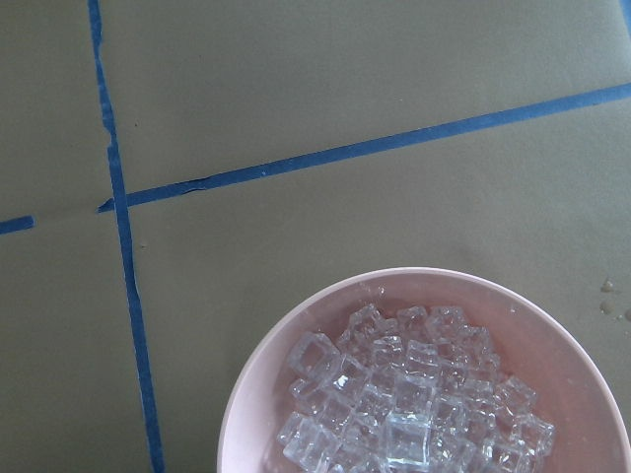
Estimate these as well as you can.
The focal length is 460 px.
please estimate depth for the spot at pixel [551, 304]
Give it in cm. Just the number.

32.3

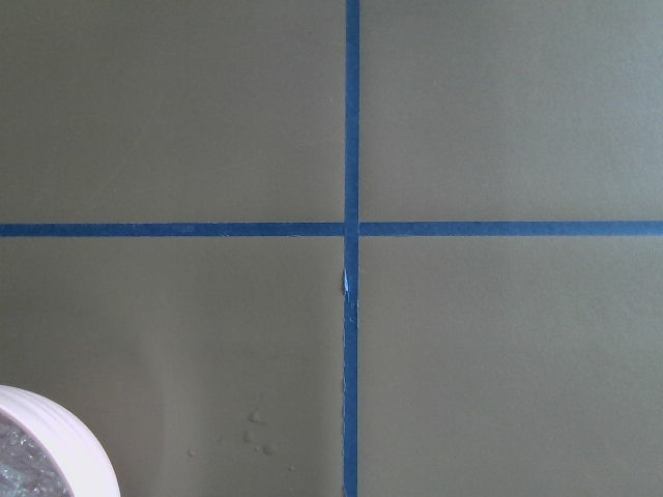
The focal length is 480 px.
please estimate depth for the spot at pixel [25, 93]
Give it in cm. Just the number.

37.0

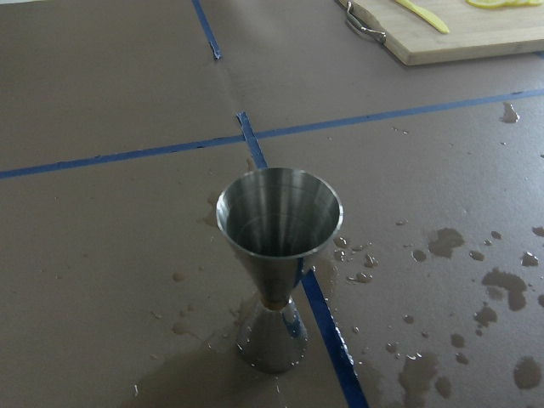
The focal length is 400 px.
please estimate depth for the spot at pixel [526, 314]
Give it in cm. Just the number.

24.9

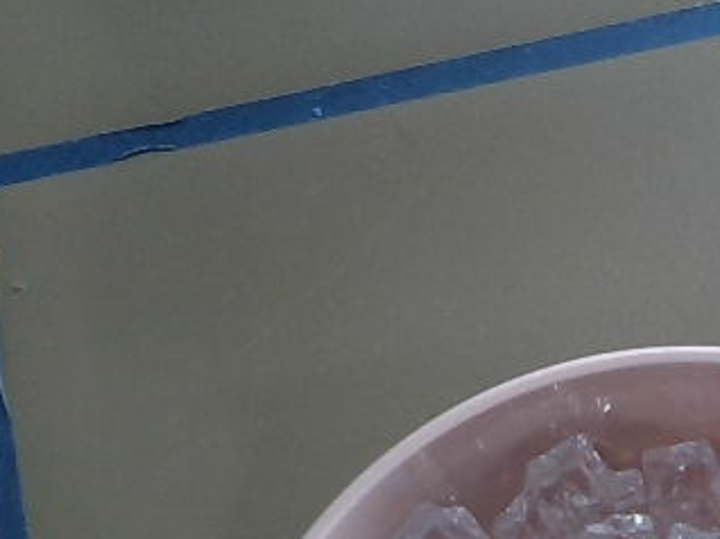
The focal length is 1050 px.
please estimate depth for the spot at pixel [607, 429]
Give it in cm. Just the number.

25.4

